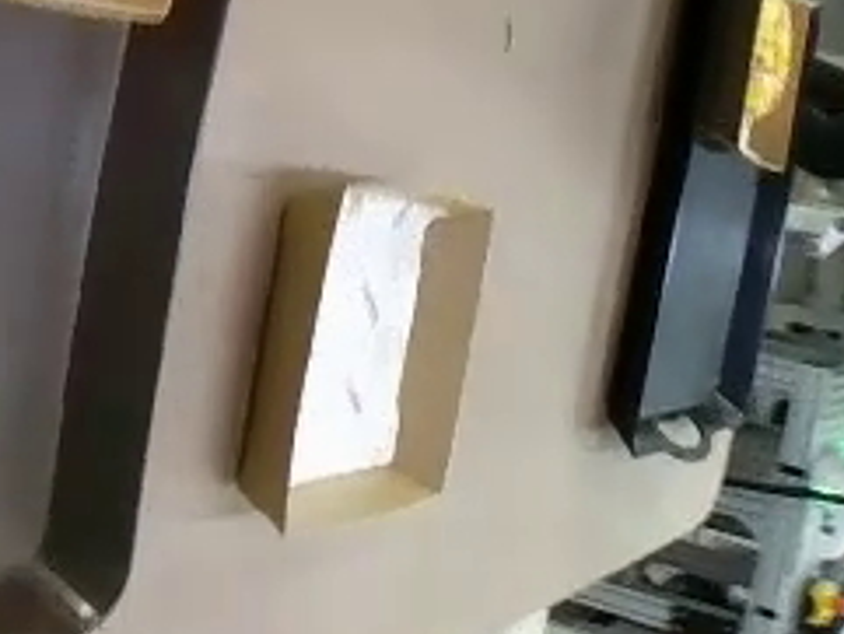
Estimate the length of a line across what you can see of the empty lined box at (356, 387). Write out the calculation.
True size ≈ 14.7 cm
Endpoints: (335, 515), (390, 190)
Size in pixels = √((390 − 335)² + (515 − 190)²) = 330 px
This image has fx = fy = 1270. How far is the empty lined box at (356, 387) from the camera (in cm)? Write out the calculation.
Distance from the camera = focal length × true size / size in pixels = 1270 × 14.7 / 330 = 56.6 cm
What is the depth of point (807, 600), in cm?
262.9
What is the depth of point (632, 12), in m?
0.776
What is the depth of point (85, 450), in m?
0.401
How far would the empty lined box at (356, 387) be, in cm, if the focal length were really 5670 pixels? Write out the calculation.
Distance from the camera = focal length × true size / size in pixels = 5670 × 14.7 / 330 = 252.6 cm
